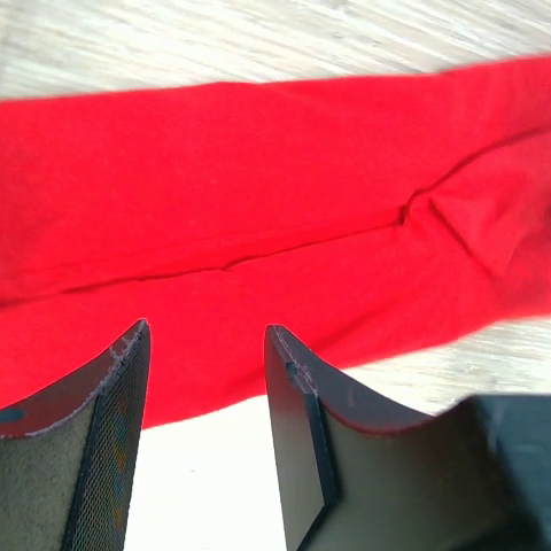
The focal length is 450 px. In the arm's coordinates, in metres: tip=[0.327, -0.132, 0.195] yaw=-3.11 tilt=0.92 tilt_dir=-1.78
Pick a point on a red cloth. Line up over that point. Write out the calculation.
Red cloth: pixel (373, 215)
Spot straight below the gripper: (136, 305)
Offset right in the picture ~ 0.194 m
Offset up in the picture ~ 0.073 m
Picture right, in the arm's axes = (cos(yaw), sin(yaw)) = (cos(-3.11), sin(-3.11)) = (-1.000, -0.032)
Picture up, in the arm's axes = (-sin(yaw), cos(yaw)) = (0.032, -1.000)
Move = offset right * picture right + offset up * picture up = 0.194 * (-1.000, -0.032) + 0.073 * (0.032, -1.000) = (-0.192, -0.079) m
Goal = tip + move = (0.327, -0.132) + (-0.192, -0.079) = (0.135, -0.211) m
Length of the move = sqrt((-0.192)**2 + (-0.079)**2) = 0.208 m
Lined up already (within 0.02 m)? 0.208 >= 0.02, so no
